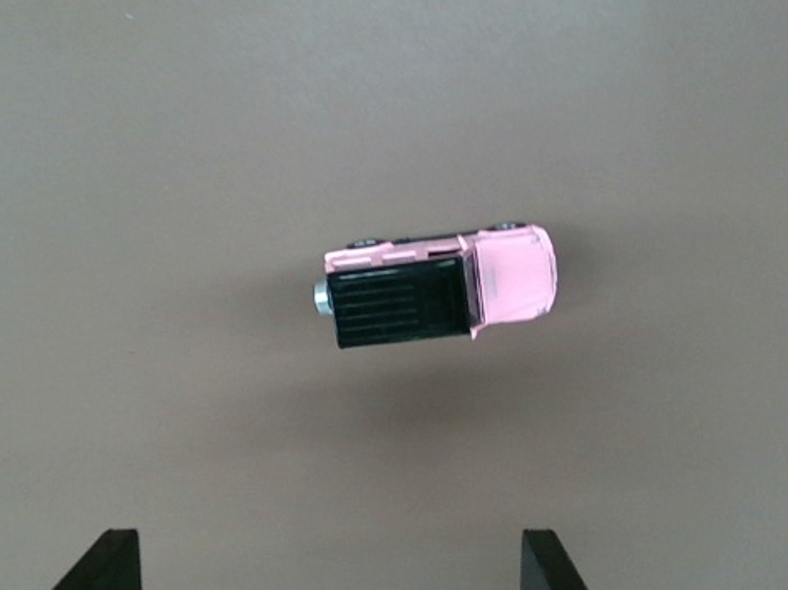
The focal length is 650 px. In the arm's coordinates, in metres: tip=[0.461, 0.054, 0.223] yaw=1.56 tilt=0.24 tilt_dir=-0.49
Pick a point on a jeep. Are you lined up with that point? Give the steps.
Jeep: pixel (439, 289)
Spot straight below the gripper: (391, 312)
Gap right in the picture ≈ 0.025 m
Gap up in the picture ≈ 0.012 m
Picture right, in the arm's axes = (cos(yaw), sin(yaw)) = (cos(1.56), sin(1.56)) = (0.011, 1.000)
Picture up, in the arm's axes = (-sin(yaw), cos(yaw)) = (-1.000, 0.011)
Move = gap right × picture right + gap up × picture up = 0.025 × (0.011, 1.000) + 0.012 × (-1.000, 0.011) = (-0.012, 0.025) m
Target = tip + move = (0.461, 0.054) + (-0.012, 0.025) = (0.449, 0.079) m
Length of the move = √((-0.012)² + 0.025²) = 0.028 m
Lined up (within 0.02 m)? 0.028 ≥ 0.02, so no
